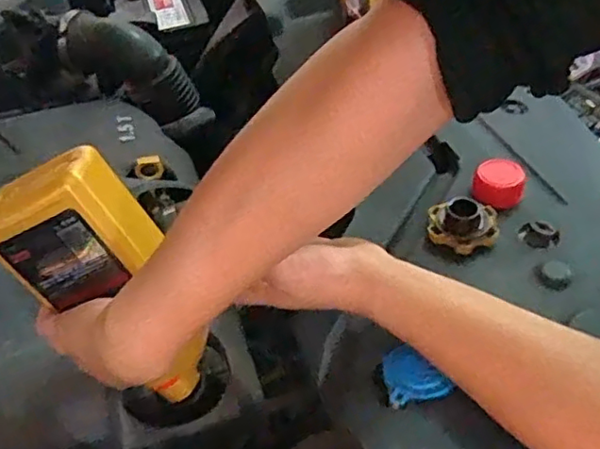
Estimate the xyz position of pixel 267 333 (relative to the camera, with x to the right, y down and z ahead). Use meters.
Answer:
(-0.032, 0.108, 0.579)

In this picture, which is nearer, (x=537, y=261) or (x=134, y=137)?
(x=537, y=261)

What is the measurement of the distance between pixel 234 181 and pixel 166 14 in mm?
889

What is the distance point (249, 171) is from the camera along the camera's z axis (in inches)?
12.60

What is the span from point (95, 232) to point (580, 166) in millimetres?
460

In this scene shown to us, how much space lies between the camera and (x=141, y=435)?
0.509 m

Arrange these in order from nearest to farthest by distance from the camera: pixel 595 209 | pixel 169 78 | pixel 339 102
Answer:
pixel 339 102
pixel 595 209
pixel 169 78

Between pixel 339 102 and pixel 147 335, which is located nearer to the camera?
pixel 339 102

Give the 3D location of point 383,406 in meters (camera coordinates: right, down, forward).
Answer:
(0.057, 0.123, 0.399)

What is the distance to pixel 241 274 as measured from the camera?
1.141ft

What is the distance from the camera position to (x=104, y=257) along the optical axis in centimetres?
43.8

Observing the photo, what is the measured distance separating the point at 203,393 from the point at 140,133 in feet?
1.370

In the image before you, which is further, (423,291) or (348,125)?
(423,291)

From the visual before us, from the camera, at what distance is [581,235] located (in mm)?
521

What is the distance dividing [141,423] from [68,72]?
59.3 cm

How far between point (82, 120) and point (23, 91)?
5.87 inches

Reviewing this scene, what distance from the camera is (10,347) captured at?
53.3cm

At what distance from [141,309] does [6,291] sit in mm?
276

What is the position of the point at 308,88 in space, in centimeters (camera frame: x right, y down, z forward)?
(0.5, -7.1, 30.7)

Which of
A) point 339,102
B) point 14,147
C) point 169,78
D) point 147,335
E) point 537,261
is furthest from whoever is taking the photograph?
point 169,78

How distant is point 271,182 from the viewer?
0.314m

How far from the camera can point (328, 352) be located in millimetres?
461

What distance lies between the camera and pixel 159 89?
883 millimetres
